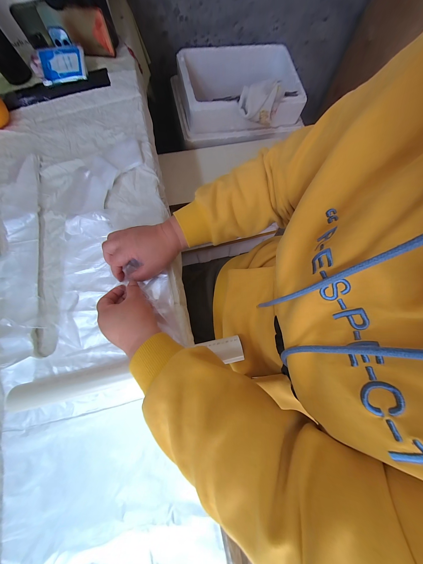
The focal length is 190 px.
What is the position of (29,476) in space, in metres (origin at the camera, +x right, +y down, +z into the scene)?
(-0.273, 0.293, 0.284)

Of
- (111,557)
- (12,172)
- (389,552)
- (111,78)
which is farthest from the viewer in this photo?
(111,78)

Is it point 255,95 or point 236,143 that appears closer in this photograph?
point 255,95

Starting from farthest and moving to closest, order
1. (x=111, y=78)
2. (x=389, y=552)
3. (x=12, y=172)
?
(x=111, y=78), (x=12, y=172), (x=389, y=552)

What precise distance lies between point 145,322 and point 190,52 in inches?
36.36

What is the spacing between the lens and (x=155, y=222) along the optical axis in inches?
14.88

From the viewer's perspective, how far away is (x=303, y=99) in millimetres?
672

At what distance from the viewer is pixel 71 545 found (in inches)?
10.48

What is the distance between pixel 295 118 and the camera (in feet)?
2.355

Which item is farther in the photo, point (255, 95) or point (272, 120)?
point (272, 120)

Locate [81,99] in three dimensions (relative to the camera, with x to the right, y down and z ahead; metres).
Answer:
(-0.303, -0.426, 0.442)

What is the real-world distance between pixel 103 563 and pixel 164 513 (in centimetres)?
9.7

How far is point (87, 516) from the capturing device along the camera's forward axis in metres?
0.272

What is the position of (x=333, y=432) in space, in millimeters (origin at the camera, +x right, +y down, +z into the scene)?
(107, 132, 166)

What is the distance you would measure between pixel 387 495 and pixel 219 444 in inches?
4.52

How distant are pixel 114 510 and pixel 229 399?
0.907 feet

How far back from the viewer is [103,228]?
363mm

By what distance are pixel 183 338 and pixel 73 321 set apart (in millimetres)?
196

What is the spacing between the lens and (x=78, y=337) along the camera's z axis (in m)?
0.326

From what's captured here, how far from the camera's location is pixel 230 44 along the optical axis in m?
0.660

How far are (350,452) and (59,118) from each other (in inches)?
29.30

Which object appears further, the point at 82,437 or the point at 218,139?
the point at 218,139

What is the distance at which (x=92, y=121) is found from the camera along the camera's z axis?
1.413ft
